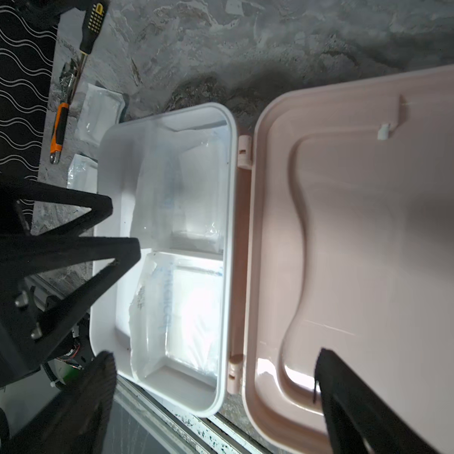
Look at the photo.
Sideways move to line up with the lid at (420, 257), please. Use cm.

right: 12.4

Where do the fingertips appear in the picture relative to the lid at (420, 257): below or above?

below

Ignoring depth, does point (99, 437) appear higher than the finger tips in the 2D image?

no

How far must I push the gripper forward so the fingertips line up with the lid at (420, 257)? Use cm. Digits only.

7.0

